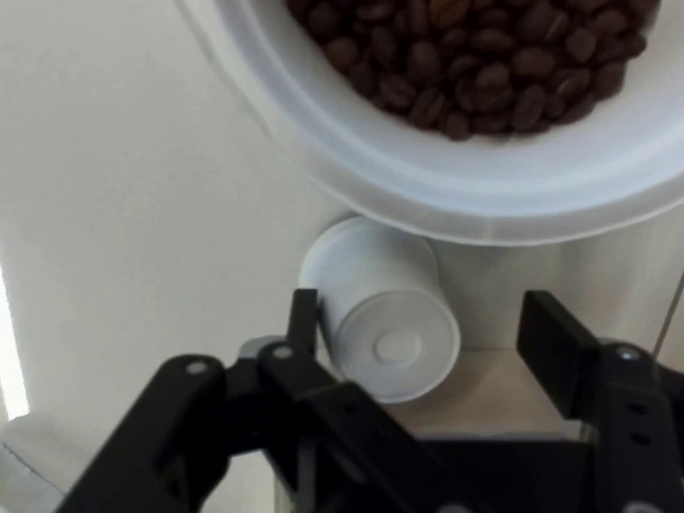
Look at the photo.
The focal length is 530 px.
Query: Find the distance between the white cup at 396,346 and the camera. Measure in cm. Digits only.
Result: 14.9
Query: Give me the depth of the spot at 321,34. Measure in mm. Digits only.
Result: 136
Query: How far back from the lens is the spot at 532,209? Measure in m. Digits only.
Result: 0.122
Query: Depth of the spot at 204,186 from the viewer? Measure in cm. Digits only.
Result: 17.5
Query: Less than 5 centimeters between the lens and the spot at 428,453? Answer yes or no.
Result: no
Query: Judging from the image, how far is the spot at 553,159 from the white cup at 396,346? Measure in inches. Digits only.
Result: 2.5
